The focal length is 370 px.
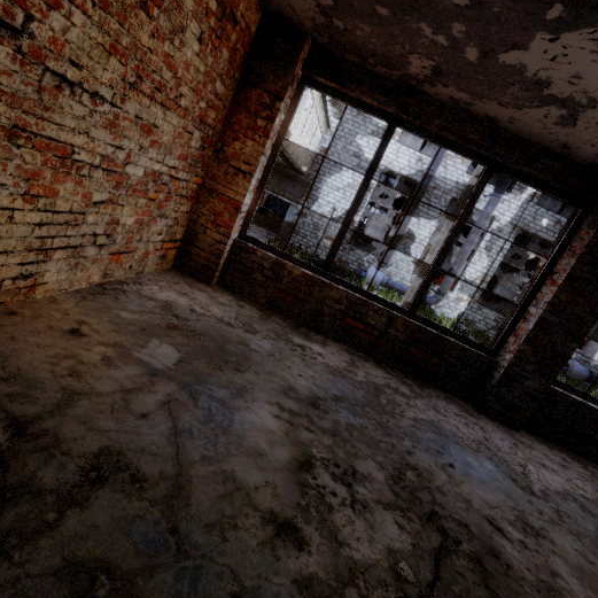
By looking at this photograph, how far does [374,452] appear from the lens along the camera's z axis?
2.82 meters

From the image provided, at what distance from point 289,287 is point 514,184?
22.5 m

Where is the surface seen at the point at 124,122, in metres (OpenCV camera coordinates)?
(-1.36, -1.37, 2.88)

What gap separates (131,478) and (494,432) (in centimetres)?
423

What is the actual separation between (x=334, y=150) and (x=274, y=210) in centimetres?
1840

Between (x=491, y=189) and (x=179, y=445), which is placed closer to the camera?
(x=179, y=445)

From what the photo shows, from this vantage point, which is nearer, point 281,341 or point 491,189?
point 281,341

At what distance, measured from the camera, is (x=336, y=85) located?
4.52m

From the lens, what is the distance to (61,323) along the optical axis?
2620 mm

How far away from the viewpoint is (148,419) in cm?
209

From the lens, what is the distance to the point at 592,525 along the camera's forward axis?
3269mm

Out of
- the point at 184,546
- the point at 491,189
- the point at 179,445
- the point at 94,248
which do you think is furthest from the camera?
the point at 491,189

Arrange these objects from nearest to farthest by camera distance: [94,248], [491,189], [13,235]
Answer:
[13,235] < [94,248] < [491,189]

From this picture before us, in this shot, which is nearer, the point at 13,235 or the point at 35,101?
the point at 35,101

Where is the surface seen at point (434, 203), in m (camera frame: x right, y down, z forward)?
(8.31, -5.78, 22.91)

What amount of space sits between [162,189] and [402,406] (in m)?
3.43

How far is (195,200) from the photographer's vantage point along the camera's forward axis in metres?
4.77

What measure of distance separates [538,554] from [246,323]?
3.21 meters

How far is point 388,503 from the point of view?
2.32 m

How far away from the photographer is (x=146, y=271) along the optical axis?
4328mm

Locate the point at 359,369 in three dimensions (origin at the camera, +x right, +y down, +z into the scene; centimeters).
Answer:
(74, 86, 445)

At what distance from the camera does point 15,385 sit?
6.24ft

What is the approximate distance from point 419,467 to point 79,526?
7.88ft
